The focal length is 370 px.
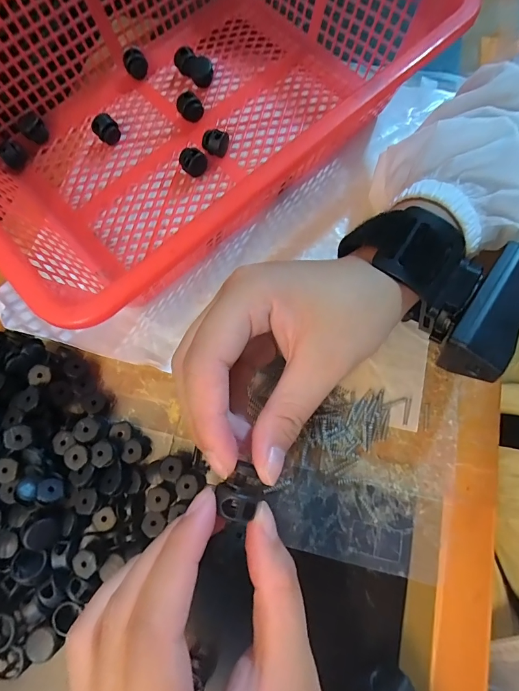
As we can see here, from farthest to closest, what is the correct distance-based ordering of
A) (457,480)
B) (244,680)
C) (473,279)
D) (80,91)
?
(80,91), (457,480), (473,279), (244,680)

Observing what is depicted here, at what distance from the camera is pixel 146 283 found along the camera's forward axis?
0.171m

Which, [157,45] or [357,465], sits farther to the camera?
[157,45]

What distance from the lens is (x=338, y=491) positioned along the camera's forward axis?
21.1 centimetres

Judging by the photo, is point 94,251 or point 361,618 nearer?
point 361,618

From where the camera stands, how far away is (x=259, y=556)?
0.136 metres

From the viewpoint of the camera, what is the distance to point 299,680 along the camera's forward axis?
126 mm

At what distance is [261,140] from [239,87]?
0.052m

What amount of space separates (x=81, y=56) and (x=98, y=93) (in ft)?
0.075

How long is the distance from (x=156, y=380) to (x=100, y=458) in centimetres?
5.5

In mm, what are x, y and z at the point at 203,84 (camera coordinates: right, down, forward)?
(-42, -196, 276)

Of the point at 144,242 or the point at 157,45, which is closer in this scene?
the point at 144,242

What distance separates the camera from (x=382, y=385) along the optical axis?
0.741 ft

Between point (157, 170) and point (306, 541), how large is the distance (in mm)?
265

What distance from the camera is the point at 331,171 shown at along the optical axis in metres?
0.264

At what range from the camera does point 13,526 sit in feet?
0.632

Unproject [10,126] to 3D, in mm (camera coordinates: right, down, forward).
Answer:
(-181, -160, 267)

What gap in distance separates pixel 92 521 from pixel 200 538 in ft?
0.355

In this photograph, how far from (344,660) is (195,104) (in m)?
0.347

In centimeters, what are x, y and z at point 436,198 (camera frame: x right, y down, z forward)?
(9.2, -7.6, 19.0)

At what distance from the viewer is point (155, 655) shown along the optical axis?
0.108 meters

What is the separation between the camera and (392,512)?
20.7 cm

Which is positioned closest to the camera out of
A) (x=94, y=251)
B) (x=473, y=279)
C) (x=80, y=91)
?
(x=473, y=279)
